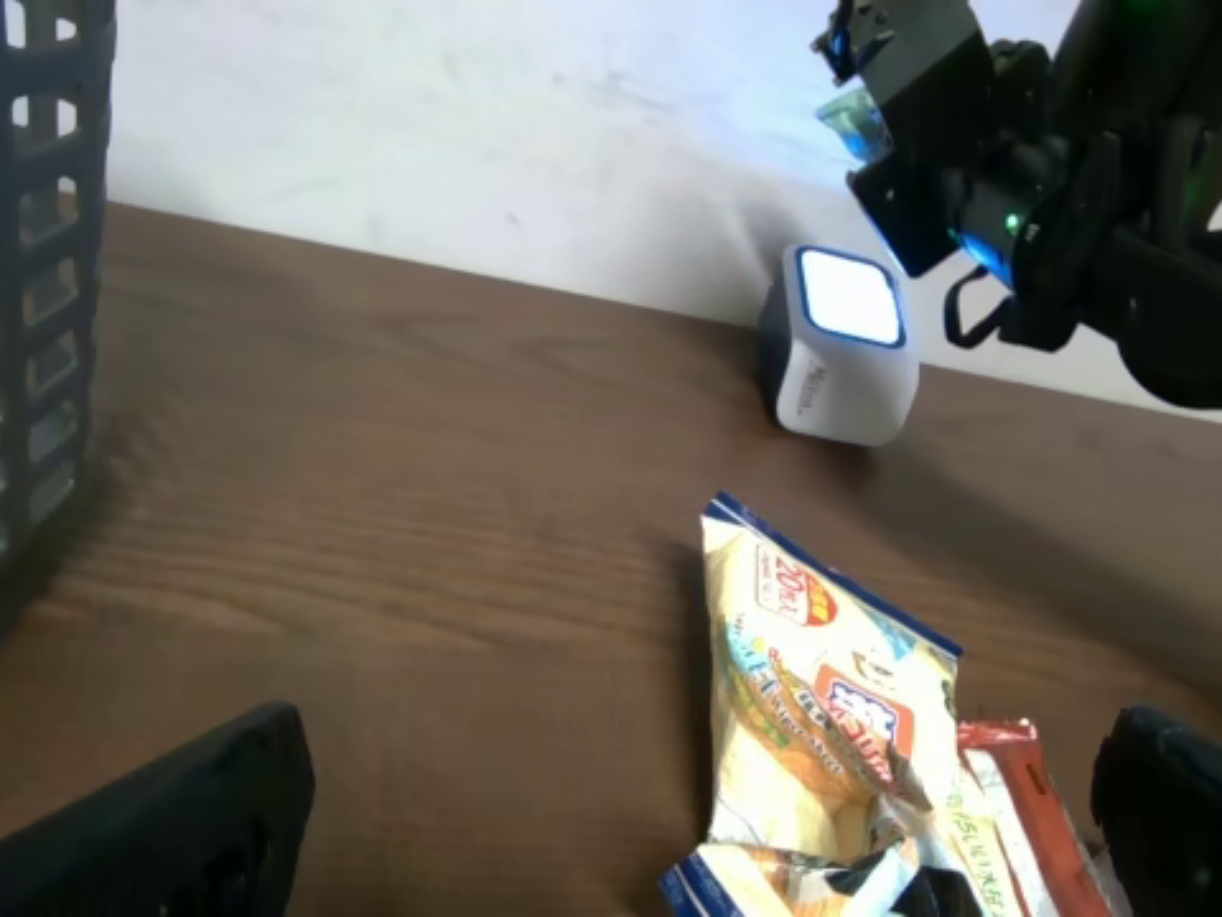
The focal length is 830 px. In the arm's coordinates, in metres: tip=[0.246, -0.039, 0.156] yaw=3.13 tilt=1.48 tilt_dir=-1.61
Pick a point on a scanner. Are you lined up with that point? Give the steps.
Scanner: pixel (846, 345)
Where the gripper would land if lowered straight down: below the image
Offset right in the image ≈ 0.120 m
Offset up in the image ≈ 0.398 m
Image right, in the arm's axes = (cos(yaw), sin(yaw)) = (cos(3.13), sin(3.13)) = (-1.000, 0.012)
Image up, in the arm's axes = (-sin(yaw), cos(yaw)) = (-0.012, -1.000)
Move = offset right × image right + offset up × image up = 0.120 × (-1.000, 0.012) + 0.398 × (-0.012, -1.000) = (-0.125, -0.397) m
Goal = tip + move = (0.246, -0.039) + (-0.125, -0.397) = (0.121, -0.436) m
Distance to move = √((-0.125)² + (-0.397)²) = 0.416 m
Lined up (within 0.02 m)? 0.416 ≥ 0.02, so no
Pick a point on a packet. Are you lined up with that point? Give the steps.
Packet: pixel (846, 115)
Where the gripper would land if lowered straight down: below the image
Offset right in the image ≈ 0.062 m
Offset up in the image ≈ 0.355 m
Image right, in the arm's axes = (cos(yaw), sin(yaw)) = (cos(3.13), sin(3.13)) = (-1.000, 0.012)
Image up, in the arm's axes = (-sin(yaw), cos(yaw)) = (-0.012, -1.000)
Move = offset right × image right + offset up × image up = 0.062 × (-1.000, 0.012) + 0.355 × (-0.012, -1.000) = (-0.066, -0.354) m
Goal = tip + move = (0.246, -0.039) + (-0.066, -0.354) = (0.180, -0.393) m
Distance to move = √((-0.066)² + (-0.354)²) = 0.360 m
Lined up (within 0.02 m)? 0.360 ≥ 0.02, so no
